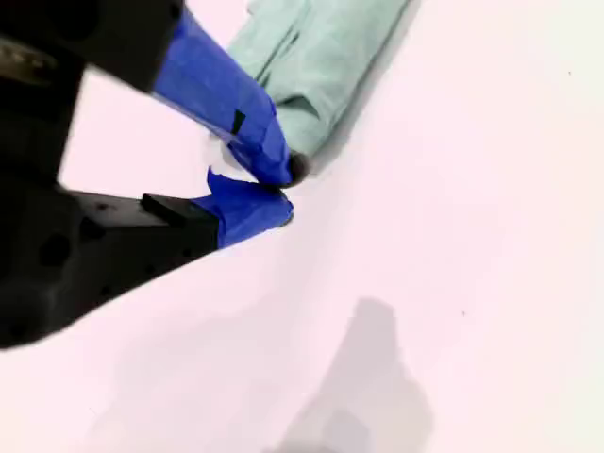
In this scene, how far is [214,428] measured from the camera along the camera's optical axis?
0.168 meters

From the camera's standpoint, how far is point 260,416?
163 mm

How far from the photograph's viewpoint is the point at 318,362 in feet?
0.534

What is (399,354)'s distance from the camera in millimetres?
150

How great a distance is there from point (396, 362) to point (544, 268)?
6.8cm

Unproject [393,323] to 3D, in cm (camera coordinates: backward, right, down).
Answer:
(-15.7, 3.7, 3.9)

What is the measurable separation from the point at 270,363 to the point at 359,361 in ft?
0.139

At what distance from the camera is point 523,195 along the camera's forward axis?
15.6 centimetres

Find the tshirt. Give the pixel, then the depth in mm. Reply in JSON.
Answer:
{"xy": [320, 57], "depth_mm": 185}

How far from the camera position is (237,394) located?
0.172 m

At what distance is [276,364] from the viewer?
6.71 inches

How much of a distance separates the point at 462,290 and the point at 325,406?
0.074 meters

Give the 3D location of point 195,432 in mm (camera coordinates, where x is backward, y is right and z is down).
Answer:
(-171, -51, 93)

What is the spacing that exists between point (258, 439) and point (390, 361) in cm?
6.6

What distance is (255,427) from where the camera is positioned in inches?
6.35
